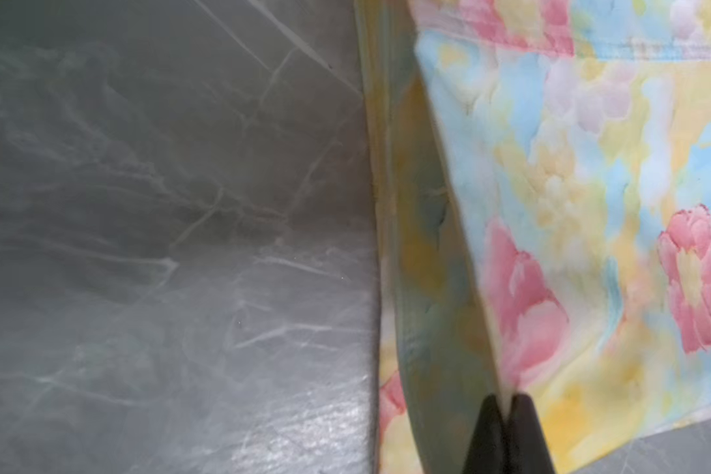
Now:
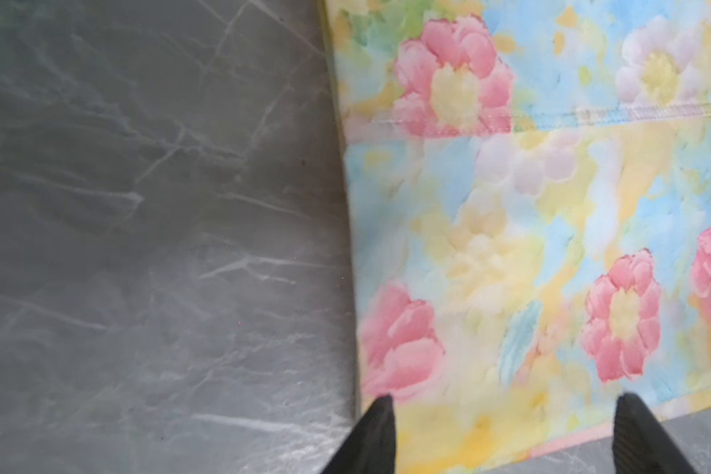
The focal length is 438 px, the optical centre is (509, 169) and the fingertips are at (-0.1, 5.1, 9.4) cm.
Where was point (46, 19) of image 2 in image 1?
[75, 69]
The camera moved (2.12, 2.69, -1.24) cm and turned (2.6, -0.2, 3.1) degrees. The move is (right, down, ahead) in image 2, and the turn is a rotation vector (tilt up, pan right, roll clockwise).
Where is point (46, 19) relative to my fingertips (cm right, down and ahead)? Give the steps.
Match in image 1: (75, 69)
Lens distortion: small
Corrected for the turn = (75, 69) rotated by (-2.6, 0.2, -3.1) degrees = (77, 113)
Shift in y = 113 - 19 = 94 px
Pixels from centre = 113 - 169 = -56 px
Depth = (focal length * move down - pixels from centre * move ahead) / shift = (438 * 2.69 - (-56) * (-1.24)) / 94 = (1178.22 - 69.44) / 94 = 1108.78 / 94 = 11.8 cm
Right of the camera ~ -12.5 cm
Down from the camera ~ -3.8 cm
From the fingertips = (right, down, depth) - fingertips = (-12.5, -3.8, 11.8) - (-0.1, 5.1, 9.4) = (-12.4, -8.9, 2.4) cm
If I closed now, would that point be between the fingertips? no
